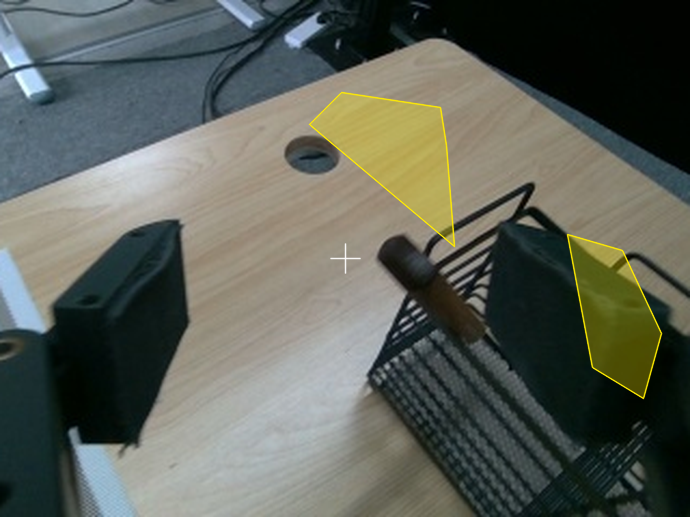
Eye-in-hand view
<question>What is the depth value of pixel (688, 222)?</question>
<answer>42.5 cm</answer>
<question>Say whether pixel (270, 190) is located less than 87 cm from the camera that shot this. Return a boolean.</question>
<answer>true</answer>
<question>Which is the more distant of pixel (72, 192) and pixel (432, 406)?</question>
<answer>pixel (72, 192)</answer>
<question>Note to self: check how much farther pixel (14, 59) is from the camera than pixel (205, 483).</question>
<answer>109.9 cm</answer>
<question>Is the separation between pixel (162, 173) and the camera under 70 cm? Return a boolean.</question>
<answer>true</answer>
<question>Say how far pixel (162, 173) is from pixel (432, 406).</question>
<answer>28.0 cm</answer>
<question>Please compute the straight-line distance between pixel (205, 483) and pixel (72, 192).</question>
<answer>25.2 cm</answer>
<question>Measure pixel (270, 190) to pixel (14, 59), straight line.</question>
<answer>147.1 cm</answer>
